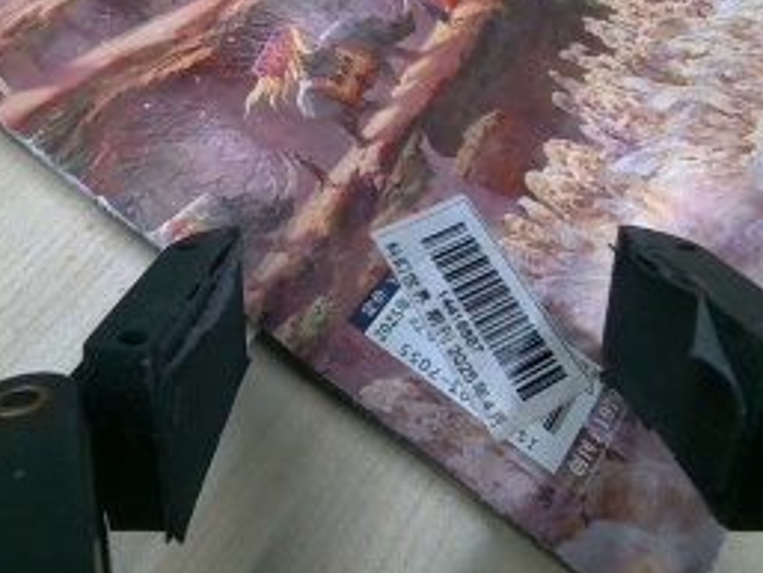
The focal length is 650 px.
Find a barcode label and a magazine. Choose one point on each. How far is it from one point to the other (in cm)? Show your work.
Barcode label: pixel (515, 366), depth ≈ 10.9 cm
Magazine: pixel (429, 78), depth ≈ 13.0 cm
Offset in the image plane ≈ 5.6 cm
Depth offset = 13.0 − 10.9 = 2.1 cm
Total distance = √(offset in the image plane² + depth offset²) = √(5.6² + 2.1²) = 6.0 cm
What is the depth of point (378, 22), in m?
0.135
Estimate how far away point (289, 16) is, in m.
0.135
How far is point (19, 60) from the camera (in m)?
0.128
